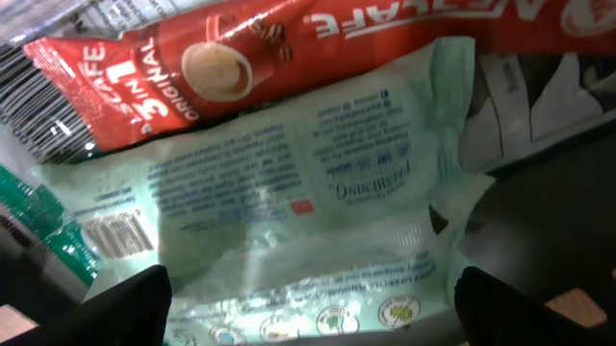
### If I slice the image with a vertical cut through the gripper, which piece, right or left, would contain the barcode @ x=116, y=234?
left

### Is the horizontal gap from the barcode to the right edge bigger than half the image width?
yes

